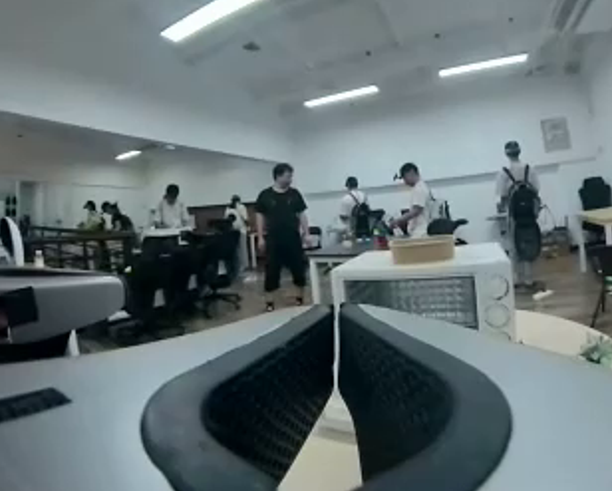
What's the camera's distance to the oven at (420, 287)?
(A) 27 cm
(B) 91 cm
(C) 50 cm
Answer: B
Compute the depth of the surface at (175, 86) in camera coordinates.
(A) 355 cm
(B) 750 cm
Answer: A
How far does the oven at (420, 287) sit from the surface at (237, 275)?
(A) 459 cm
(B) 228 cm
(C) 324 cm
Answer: C
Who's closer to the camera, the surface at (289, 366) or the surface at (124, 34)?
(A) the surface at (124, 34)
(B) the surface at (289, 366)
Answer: B
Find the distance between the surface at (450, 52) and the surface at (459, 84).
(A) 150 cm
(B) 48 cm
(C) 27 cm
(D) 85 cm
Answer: D
